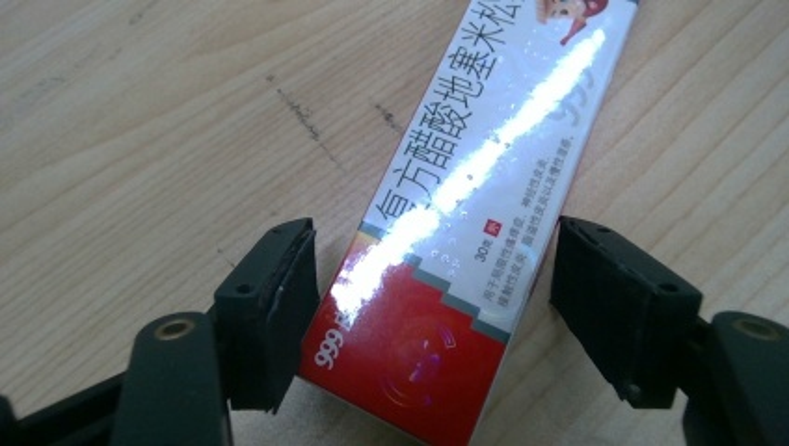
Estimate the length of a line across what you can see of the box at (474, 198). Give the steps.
Actual size ~ 3.6 cm
Edges: (390, 165), (551, 230)
Apparent size = sqrt((551 - 390)**2 + (230 - 165)**2) = 174 px
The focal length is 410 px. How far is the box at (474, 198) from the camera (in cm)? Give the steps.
Distance from the camera = focal length * actual size / apparent size = 410 * 3.6 / 174 = 8.5 cm
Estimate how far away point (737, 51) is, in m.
0.120
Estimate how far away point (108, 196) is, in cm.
12.3
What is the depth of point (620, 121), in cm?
11.7
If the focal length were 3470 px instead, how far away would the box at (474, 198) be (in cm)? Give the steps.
Distance from the camera = focal length * actual size / apparent size = 3470 * 3.6 / 174 = 71.8 cm
